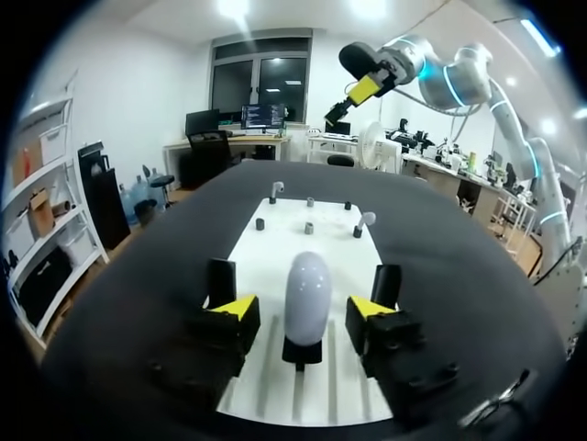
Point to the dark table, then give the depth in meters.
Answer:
(459, 277), 0.172 meters

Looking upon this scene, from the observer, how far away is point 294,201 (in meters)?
0.32

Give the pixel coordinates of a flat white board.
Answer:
[276,231]

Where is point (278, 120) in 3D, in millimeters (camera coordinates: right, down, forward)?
(-289, -1257, 2089)

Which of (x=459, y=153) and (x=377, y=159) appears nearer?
(x=377, y=159)

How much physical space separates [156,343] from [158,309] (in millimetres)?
35

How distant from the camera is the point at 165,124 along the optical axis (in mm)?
1881

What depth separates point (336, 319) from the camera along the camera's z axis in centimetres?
12.9

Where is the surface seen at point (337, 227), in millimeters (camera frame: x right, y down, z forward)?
(47, 3, 250)

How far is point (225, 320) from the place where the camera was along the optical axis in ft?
0.23

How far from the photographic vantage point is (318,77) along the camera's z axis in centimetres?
213.3

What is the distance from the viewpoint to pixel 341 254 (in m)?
0.20

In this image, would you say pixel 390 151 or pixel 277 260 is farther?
pixel 390 151

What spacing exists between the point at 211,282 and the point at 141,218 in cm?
196.6

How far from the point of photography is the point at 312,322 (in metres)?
0.09

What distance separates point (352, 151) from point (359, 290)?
2.23 metres

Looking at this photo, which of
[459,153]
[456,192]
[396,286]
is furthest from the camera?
[459,153]

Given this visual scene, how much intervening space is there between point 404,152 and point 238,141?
168.9 centimetres

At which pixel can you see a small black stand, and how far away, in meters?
(302, 351), 0.086 meters

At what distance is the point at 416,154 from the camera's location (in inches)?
58.69
